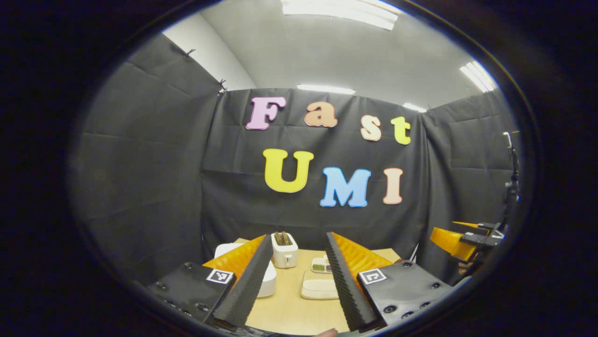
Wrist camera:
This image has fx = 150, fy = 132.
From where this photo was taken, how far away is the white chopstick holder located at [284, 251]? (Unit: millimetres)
The white chopstick holder located at [284, 251] sits about 697 mm away.
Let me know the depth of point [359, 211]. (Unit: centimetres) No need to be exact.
Depth: 103 cm.
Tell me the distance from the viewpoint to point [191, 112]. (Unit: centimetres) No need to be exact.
That's 86 cm.
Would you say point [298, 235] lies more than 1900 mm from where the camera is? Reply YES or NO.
NO.
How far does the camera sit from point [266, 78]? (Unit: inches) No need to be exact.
Looks like 102 in.
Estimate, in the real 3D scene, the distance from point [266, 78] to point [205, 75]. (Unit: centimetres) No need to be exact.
Just about 217 cm.
